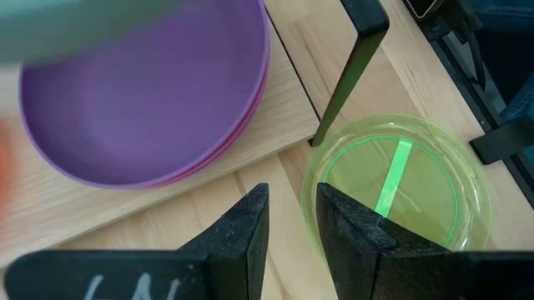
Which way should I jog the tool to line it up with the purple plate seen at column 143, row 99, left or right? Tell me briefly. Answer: Looks like left.
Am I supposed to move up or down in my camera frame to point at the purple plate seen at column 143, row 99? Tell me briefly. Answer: Nudge it up.
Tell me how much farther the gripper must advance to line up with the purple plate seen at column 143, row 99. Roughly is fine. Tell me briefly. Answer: 134 mm more.
